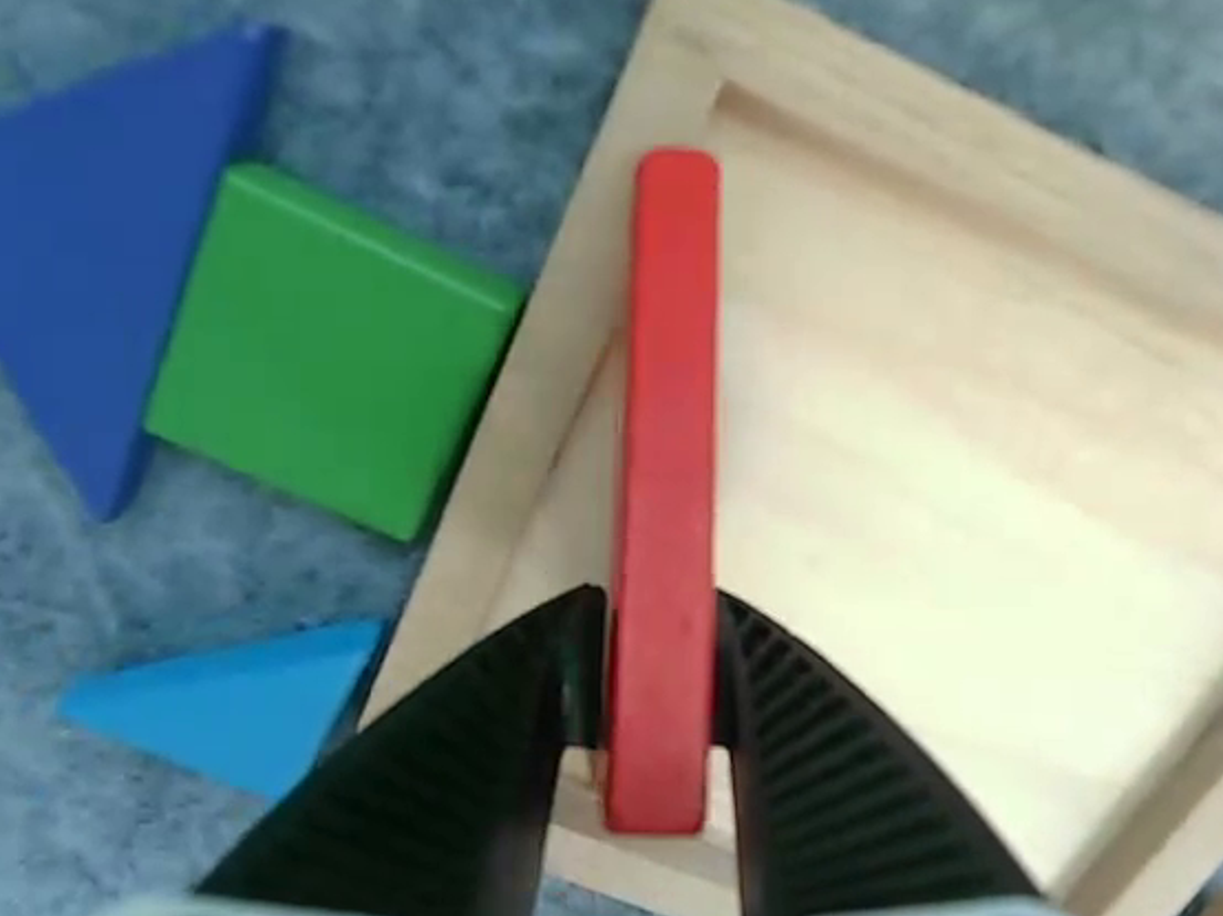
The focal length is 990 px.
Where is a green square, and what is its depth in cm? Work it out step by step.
Position in the image: (336, 345)
Edge pixels: (186, 290), (476, 414)
Size in the image = √((476 − 186)² + (414 − 290)²) = 315 px
Real size ≈ 3.6 cm
Distance from the camera = focal length × real size / size in the image = 990 × 3.6 / 315 = 11.3 cm
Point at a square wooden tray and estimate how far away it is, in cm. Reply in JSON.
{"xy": [1038, 438], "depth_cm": 12.9}
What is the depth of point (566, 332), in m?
0.12
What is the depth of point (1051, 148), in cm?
10.8
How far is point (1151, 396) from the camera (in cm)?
12.6
